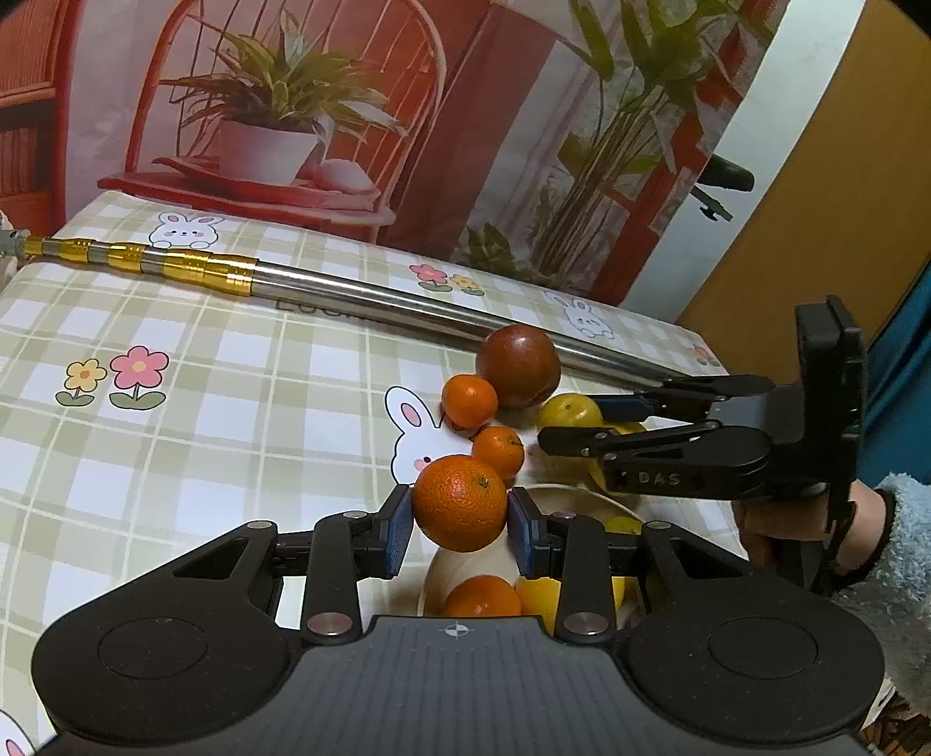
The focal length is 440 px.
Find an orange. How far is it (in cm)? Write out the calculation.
Pixel: (460, 497)
Edge pixels: (459, 455), (459, 552)
Span in pixels = 552 − 455 = 97 px
Actual span ≈ 3.3 cm
Distance = focal length × actual span ÷ span in pixels = 440 × 3.3 ÷ 97 = 15.0 cm
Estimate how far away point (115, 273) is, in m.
0.261
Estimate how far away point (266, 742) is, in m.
0.034
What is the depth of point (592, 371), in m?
0.411
